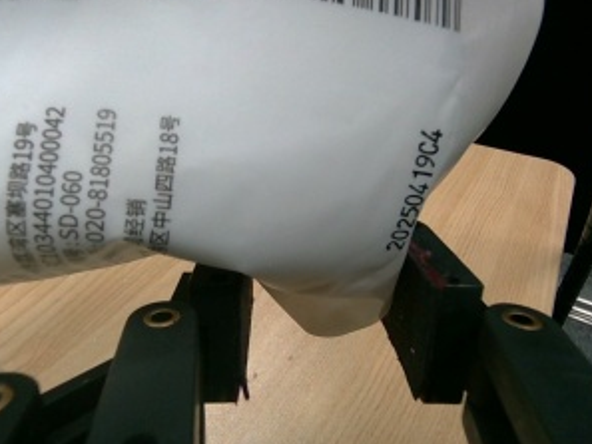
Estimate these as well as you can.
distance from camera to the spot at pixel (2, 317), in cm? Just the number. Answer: 20.4
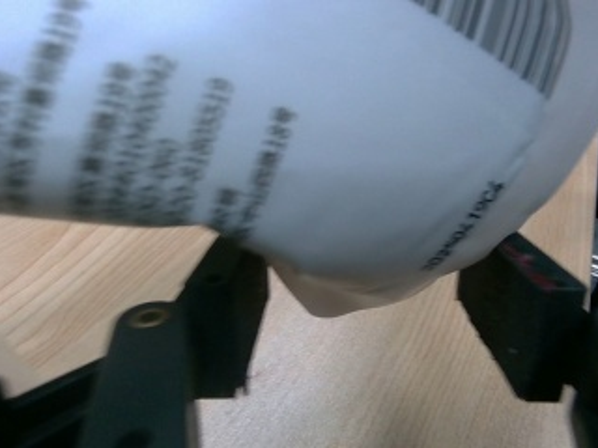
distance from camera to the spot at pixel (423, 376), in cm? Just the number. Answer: 14.6
